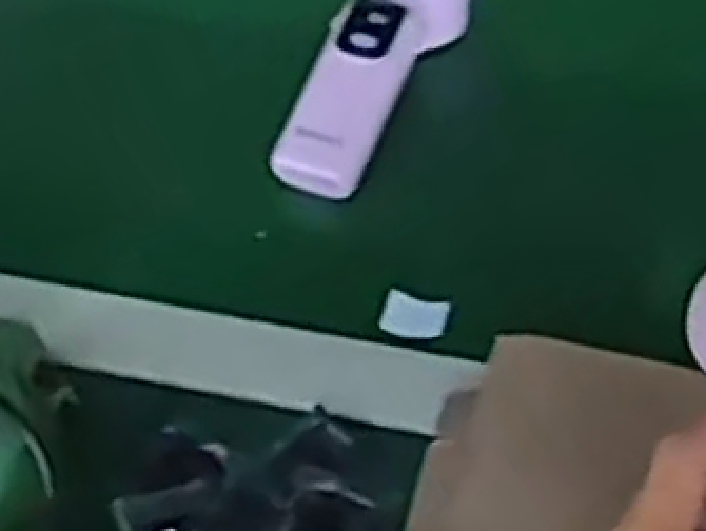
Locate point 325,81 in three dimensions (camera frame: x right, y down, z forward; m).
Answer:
(-0.013, -0.091, 0.661)

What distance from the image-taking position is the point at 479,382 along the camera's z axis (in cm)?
57.1

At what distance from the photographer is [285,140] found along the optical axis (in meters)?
0.651

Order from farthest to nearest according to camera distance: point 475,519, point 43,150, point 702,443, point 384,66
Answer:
point 43,150 → point 384,66 → point 475,519 → point 702,443

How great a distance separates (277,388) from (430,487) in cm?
9.2

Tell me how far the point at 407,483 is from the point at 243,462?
0.231ft

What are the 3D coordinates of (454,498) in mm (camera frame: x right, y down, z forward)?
(42, 96, 542)

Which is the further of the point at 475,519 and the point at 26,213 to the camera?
the point at 26,213

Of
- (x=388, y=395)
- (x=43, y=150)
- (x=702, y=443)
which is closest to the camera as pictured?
(x=702, y=443)

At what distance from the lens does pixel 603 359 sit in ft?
1.801

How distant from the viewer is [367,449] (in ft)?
1.874

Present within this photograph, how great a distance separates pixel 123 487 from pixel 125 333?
0.086m

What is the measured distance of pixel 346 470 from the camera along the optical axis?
0.564 m

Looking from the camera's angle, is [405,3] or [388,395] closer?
[388,395]

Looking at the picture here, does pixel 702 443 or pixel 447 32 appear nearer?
pixel 702 443

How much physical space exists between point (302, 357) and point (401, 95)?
15.3 cm

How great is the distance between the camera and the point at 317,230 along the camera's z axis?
681 millimetres

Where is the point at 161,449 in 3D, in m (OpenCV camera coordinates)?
(-0.082, 0.079, 0.577)

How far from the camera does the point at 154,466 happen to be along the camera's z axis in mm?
572

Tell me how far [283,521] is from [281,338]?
95mm

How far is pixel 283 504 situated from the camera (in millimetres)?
554

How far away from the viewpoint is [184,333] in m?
0.621

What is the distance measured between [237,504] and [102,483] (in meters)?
0.059
